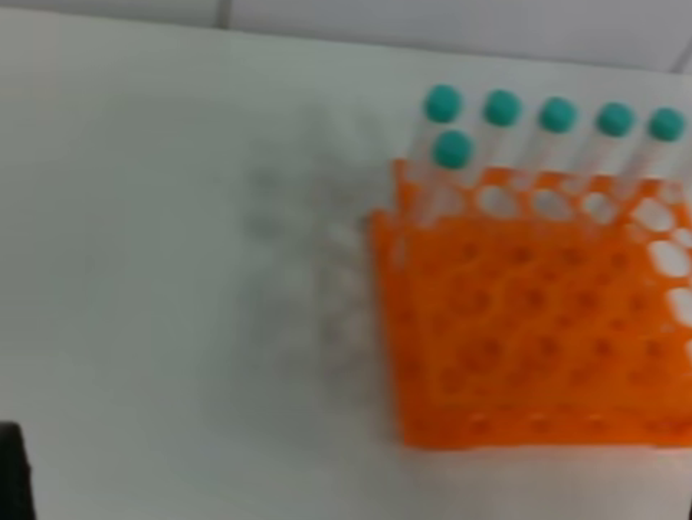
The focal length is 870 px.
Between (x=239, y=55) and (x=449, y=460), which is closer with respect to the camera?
(x=449, y=460)

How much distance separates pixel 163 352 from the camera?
1.546 ft

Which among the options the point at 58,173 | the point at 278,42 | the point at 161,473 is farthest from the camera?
the point at 278,42

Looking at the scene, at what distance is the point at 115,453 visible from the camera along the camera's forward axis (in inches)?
16.93

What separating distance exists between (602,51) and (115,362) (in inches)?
18.65

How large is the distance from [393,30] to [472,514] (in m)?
0.372

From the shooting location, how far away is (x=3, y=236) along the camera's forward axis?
0.489m

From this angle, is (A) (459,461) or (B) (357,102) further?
(B) (357,102)

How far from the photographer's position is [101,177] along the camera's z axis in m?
0.534

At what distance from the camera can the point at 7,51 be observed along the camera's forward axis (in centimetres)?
57.6

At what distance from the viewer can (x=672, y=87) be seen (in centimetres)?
74.3

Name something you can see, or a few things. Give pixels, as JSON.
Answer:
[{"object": "rack", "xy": [553, 324]}]

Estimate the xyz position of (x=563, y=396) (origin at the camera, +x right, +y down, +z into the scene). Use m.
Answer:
(0.112, 0.071, 0.453)

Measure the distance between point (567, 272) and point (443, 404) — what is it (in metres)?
0.123

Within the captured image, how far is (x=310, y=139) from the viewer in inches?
23.70

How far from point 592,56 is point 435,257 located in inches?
12.77

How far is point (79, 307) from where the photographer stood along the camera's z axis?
0.474 m

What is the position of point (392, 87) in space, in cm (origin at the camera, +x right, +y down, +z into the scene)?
(3.4, -12.9, 65.5)
